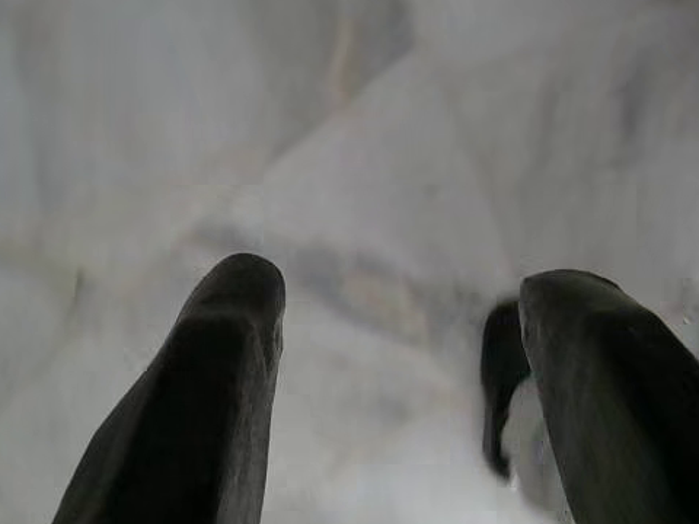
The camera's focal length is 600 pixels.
| the surface at column 337, row 40 vs the surface at column 679, row 348 closest | the surface at column 679, row 348 |
| camera depth of the surface at column 580, row 303 | 0.083 m |
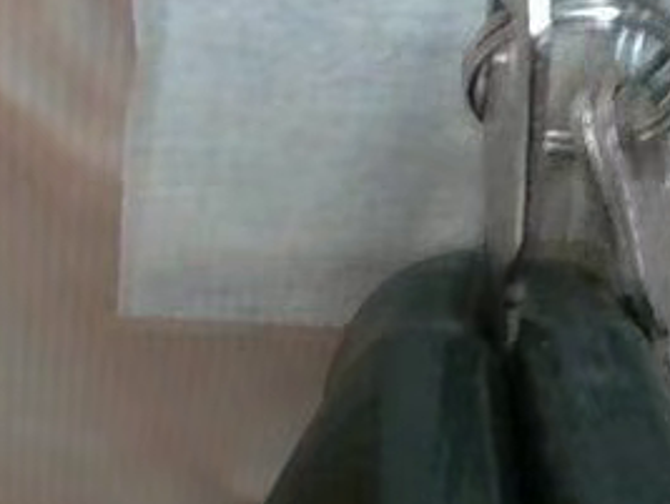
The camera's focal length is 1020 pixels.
| the surface at column 304, row 209 vs the surface at column 467, row 379 closest | the surface at column 467, row 379 |
| camera depth of the surface at column 651, row 13 | 0.098 m |
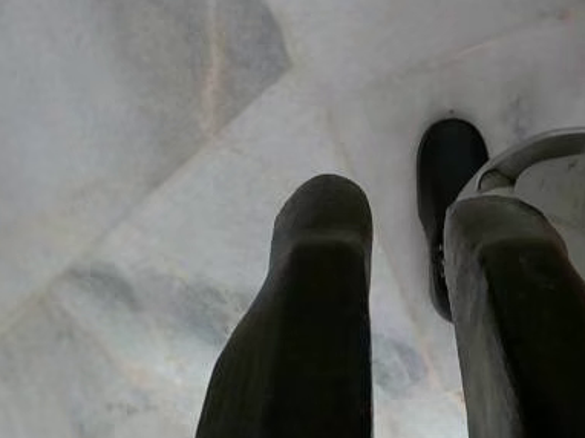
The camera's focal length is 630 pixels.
| camera depth of the surface at column 129, row 158 | 0.659 m |
